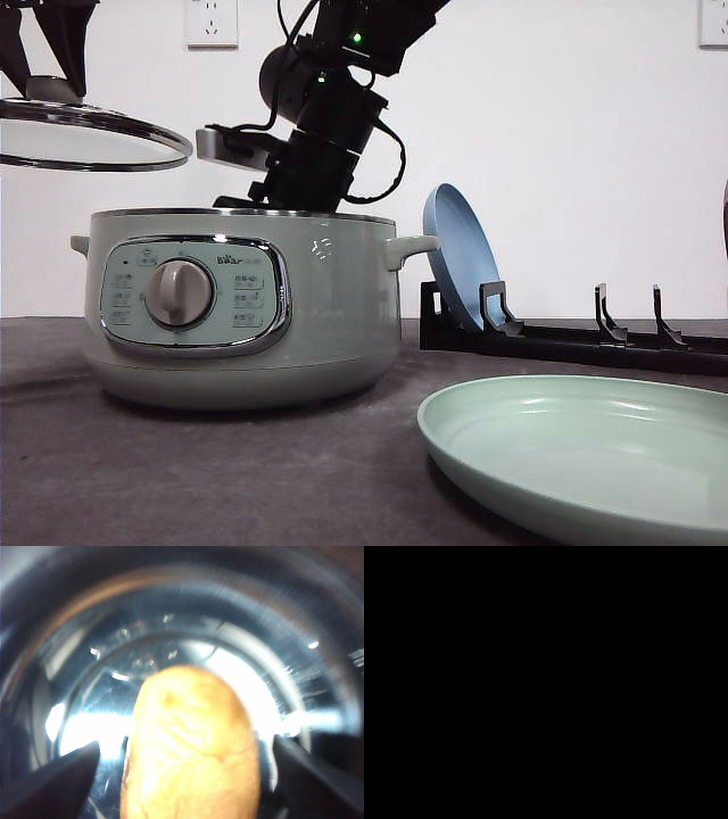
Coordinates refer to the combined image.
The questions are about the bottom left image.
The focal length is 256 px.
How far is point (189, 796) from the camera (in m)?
0.085
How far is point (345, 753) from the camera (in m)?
0.111
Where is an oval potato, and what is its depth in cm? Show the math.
Pixel: (190, 751)
Edge pixels: (129, 742), (256, 742)
Size in pixels = 256 - 129 = 127 px
Physical size ≈ 4.8 cm
Distance from the camera = focal length · physical size / size in pixels = 256 · 4.8 / 127 = 9.7 cm
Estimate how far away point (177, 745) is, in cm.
8.9
